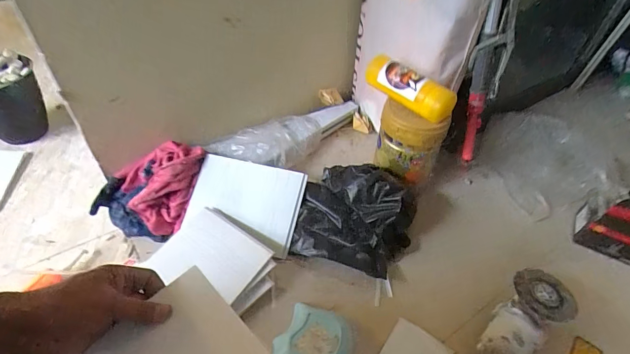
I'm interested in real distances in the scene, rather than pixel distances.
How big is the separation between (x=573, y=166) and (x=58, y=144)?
1372 millimetres

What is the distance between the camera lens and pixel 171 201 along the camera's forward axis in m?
0.72

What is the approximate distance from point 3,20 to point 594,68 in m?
1.83

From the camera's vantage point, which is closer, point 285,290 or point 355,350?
point 355,350

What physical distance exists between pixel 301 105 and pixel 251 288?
541mm

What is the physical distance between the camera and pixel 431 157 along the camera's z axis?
78.2 centimetres

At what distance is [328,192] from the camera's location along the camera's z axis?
0.74 metres

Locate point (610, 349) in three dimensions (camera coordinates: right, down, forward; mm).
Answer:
(491, 287, 629)

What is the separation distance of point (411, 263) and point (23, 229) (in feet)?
2.83

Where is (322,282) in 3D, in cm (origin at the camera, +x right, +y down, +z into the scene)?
(1.3, 19.2, 68.6)

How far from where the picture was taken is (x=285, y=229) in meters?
0.81

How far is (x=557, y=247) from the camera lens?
0.78 meters

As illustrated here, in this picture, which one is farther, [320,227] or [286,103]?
[286,103]

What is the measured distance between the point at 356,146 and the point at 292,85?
0.22m

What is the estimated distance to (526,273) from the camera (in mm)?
620

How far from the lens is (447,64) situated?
2.569ft

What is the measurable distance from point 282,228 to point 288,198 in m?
0.08

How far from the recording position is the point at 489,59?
0.78 m

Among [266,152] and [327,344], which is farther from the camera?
[266,152]

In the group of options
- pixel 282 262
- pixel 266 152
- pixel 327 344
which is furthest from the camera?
pixel 266 152

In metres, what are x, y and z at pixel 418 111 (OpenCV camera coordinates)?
(0.197, -0.125, 0.719)

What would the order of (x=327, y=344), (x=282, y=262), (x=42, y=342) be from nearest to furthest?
(x=42, y=342) < (x=327, y=344) < (x=282, y=262)

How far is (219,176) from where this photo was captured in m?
0.79
